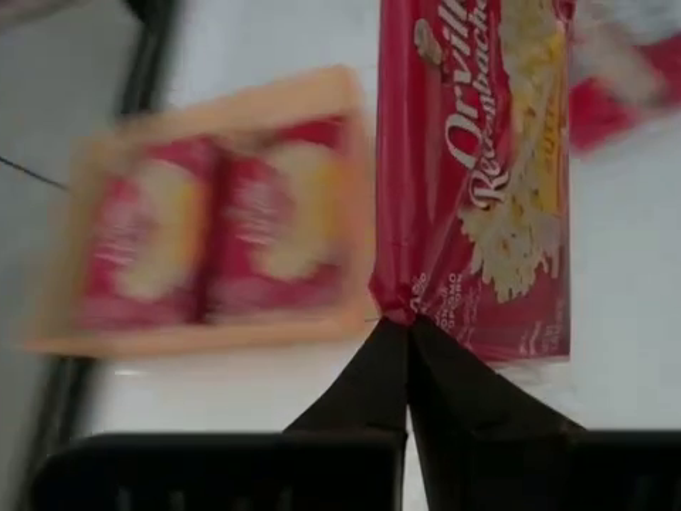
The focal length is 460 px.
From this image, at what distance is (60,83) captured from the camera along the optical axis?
7.808 ft

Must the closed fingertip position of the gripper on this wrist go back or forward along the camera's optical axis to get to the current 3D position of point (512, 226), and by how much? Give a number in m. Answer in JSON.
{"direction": "forward", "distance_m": 0.028}

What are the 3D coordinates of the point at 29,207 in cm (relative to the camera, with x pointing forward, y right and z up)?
(205.2, -134.2, 20.5)

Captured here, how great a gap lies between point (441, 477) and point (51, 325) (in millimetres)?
353

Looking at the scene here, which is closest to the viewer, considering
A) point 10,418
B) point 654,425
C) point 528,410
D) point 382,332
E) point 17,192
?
point 528,410

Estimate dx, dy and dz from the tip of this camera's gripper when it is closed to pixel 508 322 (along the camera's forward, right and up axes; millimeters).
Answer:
(25, 33, 0)

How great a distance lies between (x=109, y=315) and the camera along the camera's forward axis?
1.179ft

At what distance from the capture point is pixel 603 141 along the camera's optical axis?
0.287 m

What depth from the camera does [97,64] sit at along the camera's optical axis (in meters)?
2.324

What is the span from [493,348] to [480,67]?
82 millimetres

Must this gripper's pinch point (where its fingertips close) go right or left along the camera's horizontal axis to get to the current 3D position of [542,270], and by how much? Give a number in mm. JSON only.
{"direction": "right", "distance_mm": 48}

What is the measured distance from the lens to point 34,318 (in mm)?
336

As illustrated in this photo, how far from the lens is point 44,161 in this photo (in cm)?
215.1

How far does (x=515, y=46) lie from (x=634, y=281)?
0.560 ft

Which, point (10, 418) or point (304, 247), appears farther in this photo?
point (10, 418)

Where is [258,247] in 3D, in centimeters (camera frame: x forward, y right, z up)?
(33.6, -5.8, 0.6)

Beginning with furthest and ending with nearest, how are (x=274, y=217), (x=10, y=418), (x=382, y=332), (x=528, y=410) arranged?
(x=10, y=418)
(x=274, y=217)
(x=382, y=332)
(x=528, y=410)

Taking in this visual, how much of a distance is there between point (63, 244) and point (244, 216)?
0.482 ft

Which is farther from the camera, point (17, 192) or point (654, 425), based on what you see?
point (17, 192)

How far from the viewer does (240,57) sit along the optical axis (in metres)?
0.477

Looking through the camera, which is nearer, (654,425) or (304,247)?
(654,425)

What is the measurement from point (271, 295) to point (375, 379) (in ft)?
0.808

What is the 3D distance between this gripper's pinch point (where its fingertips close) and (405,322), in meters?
0.012

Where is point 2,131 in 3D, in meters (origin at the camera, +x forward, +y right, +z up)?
(2.402, -1.699, 0.625)

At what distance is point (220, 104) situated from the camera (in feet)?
1.185

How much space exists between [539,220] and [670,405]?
0.149 m

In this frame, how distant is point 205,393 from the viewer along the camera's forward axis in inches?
13.08
